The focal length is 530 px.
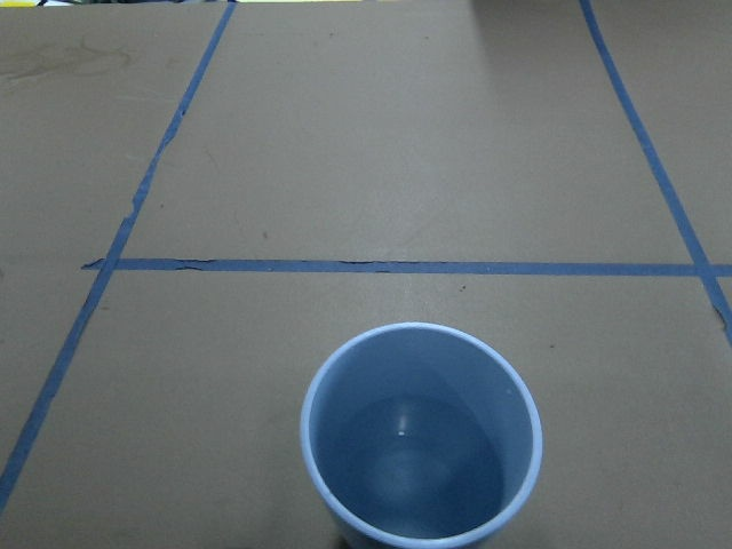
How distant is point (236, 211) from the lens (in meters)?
0.394

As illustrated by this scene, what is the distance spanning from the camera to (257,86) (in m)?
0.504

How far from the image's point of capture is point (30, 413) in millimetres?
293

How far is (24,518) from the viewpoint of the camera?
257 millimetres

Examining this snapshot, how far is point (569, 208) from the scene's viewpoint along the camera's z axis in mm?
386

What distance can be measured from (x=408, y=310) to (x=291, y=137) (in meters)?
0.204

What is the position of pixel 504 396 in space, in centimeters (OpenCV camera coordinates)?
(4.9, 4.4, 19.0)

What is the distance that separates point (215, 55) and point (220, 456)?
426 mm

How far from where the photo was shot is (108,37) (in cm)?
57.7

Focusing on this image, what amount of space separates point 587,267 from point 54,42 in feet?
1.931

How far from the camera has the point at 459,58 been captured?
526mm

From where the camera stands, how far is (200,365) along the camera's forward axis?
12.20 inches

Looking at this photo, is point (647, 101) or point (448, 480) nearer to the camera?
point (448, 480)

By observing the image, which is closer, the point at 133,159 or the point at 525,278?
the point at 525,278

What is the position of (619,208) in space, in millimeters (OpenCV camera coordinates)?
(183, -47, 385)

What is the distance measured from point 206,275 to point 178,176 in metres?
0.112

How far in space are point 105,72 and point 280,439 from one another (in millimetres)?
439

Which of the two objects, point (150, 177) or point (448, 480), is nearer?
point (448, 480)

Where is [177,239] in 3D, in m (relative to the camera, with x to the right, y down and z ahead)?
(-0.135, -0.024, 0.377)

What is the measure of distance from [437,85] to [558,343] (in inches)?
11.40

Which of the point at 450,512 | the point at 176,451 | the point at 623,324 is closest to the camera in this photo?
the point at 450,512

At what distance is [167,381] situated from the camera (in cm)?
30.4

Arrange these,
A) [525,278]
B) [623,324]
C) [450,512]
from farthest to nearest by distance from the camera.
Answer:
[525,278], [623,324], [450,512]
